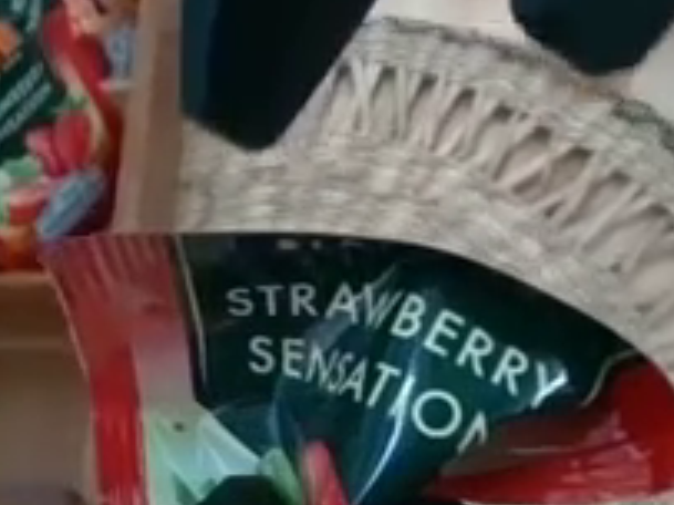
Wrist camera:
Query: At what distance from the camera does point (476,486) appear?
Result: 10 cm
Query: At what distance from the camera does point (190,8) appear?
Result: 12 cm
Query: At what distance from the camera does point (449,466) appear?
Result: 10 cm
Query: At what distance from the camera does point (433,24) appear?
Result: 44 cm
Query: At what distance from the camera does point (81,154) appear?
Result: 36 cm
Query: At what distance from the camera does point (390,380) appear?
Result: 10 cm
